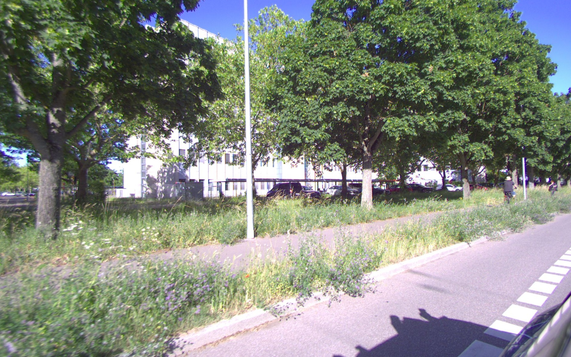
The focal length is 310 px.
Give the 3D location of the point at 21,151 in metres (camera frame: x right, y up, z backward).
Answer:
(-25.17, 2.48, -29.13)

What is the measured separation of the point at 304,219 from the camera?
9.69m

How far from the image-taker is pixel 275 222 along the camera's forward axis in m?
9.29

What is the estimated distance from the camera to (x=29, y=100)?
7.51m

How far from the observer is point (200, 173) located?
1957 inches

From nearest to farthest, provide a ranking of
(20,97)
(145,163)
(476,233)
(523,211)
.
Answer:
1. (20,97)
2. (476,233)
3. (523,211)
4. (145,163)

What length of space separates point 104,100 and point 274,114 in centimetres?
1223

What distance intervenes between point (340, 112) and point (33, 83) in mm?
8583

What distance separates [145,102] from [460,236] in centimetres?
848

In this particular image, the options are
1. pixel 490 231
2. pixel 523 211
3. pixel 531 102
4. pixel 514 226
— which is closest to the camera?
pixel 490 231

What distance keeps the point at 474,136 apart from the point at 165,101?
20.3 m

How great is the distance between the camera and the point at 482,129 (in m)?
20.5

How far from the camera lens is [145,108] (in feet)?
28.6

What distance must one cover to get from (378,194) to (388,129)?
23.0 meters

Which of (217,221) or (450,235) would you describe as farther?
(217,221)

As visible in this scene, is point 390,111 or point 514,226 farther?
point 390,111

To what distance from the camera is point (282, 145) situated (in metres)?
14.6

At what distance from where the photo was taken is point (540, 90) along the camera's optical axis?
1895cm

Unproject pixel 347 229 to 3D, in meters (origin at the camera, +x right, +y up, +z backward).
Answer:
(1.88, -1.47, -9.43)

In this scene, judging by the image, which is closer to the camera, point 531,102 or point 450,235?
point 450,235

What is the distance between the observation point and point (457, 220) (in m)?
8.68

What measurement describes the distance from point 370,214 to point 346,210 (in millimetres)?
851

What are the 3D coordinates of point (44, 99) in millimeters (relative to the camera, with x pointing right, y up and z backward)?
(-5808, 1829, -7372)
